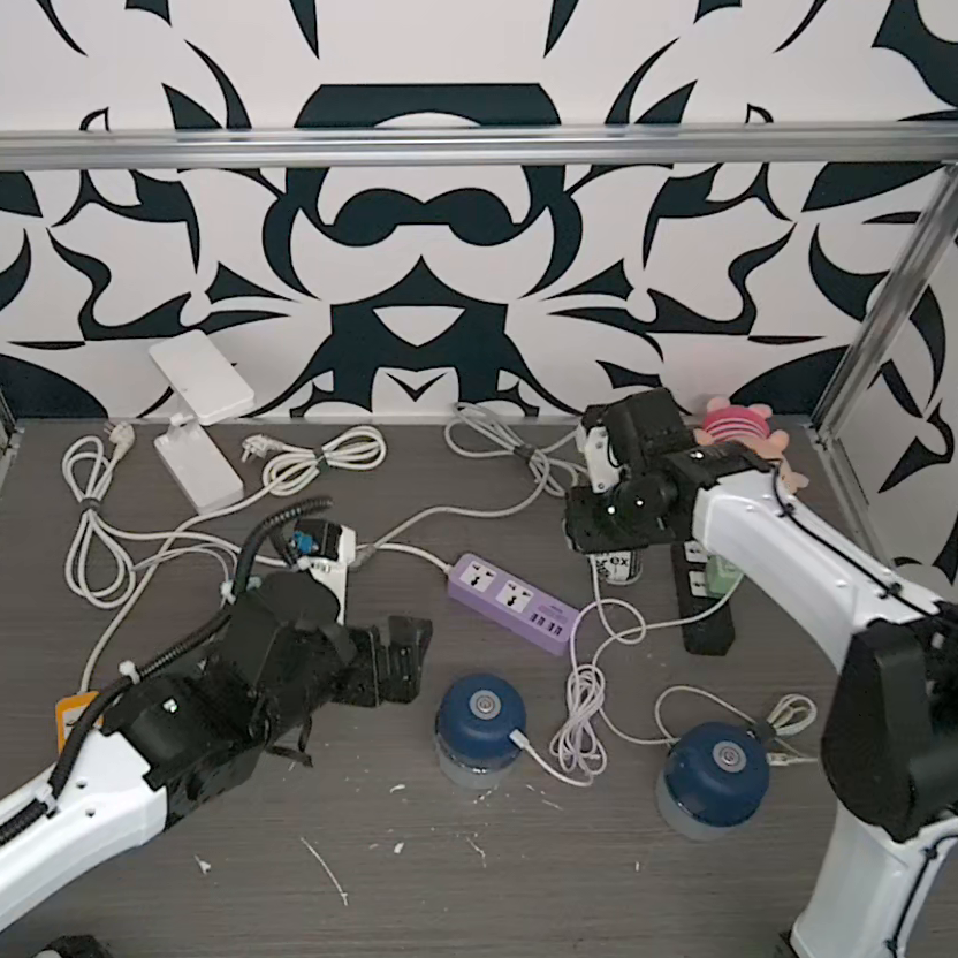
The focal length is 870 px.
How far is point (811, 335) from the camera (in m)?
1.163
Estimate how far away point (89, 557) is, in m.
1.065
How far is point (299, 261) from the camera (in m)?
1.069
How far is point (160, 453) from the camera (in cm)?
116.0
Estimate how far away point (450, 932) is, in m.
0.816
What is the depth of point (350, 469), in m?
1.152
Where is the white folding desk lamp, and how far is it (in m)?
(207, 390), 0.913 m
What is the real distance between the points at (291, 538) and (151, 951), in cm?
43.7
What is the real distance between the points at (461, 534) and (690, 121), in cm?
53.0
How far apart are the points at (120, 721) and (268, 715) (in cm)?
10.0
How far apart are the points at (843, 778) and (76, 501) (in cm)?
90.4
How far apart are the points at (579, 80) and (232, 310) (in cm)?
48.3
